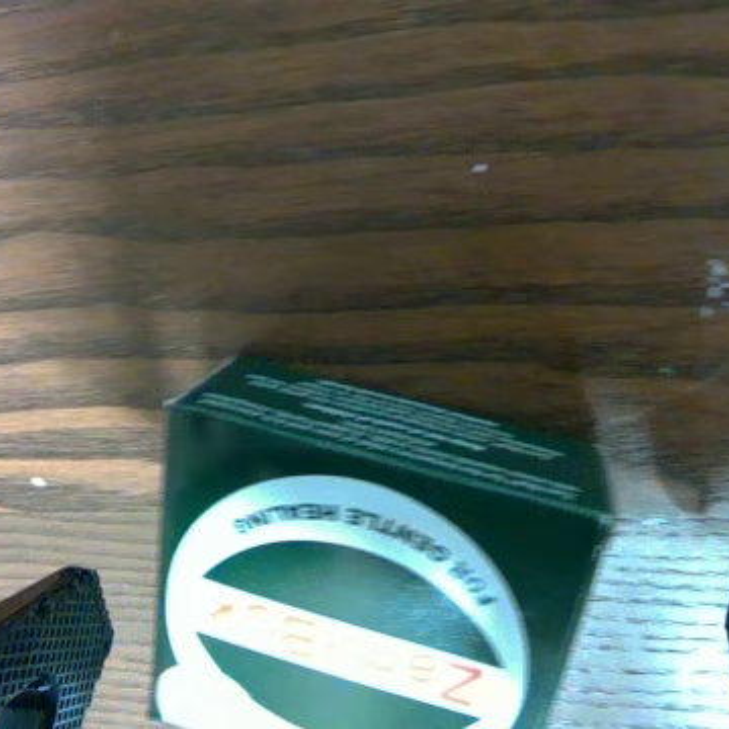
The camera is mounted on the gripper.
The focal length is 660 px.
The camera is 105 millimeters above the table.
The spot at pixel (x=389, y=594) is 27 millimeters above the table.
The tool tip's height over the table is 25 millimeters.
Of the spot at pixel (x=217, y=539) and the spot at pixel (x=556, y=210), the spot at pixel (x=217, y=539) is higher.
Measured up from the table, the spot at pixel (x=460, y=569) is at 26 millimeters.
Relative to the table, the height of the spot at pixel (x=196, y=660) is 27 millimeters.
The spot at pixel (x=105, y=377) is 0 millimeters above the table.
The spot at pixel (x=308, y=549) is 27 millimeters above the table.
